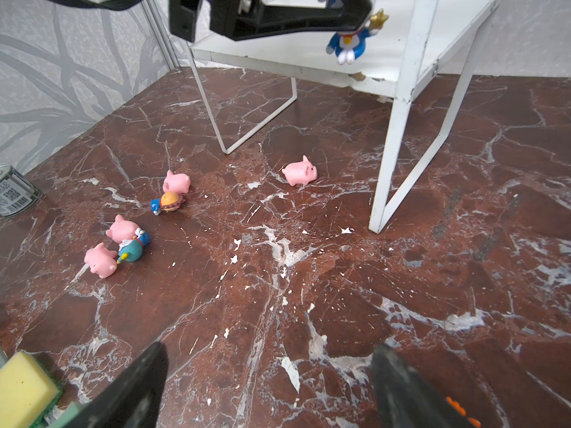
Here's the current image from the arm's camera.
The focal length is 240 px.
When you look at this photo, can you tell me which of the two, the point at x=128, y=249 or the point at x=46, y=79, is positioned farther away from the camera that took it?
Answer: the point at x=46, y=79
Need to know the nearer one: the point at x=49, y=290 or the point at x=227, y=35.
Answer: the point at x=227, y=35
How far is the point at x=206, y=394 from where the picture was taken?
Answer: 216mm
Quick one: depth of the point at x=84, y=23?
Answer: 585mm
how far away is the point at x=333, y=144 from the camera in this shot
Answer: 409mm
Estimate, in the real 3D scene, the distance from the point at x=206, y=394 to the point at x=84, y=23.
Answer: 850mm
